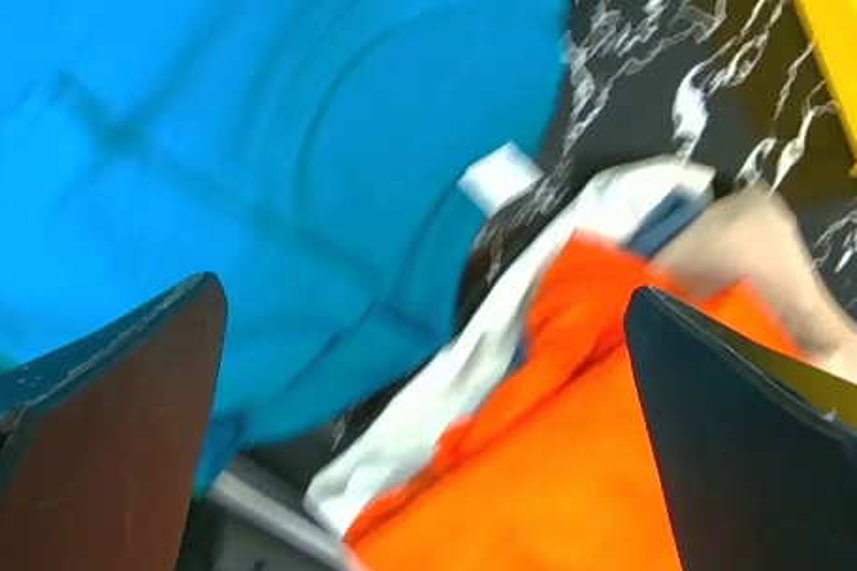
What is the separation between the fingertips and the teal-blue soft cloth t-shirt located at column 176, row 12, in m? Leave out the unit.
0.194
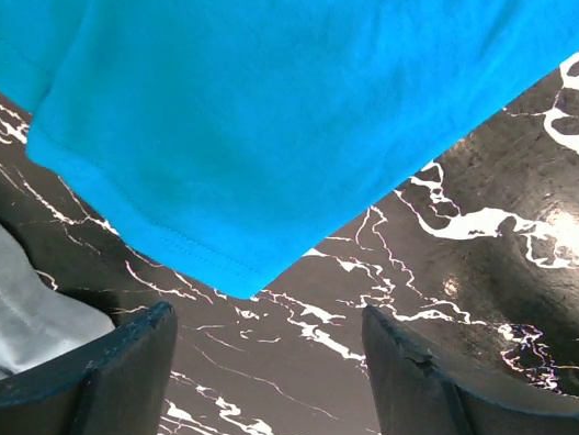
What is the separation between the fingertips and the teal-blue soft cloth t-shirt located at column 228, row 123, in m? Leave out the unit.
0.068
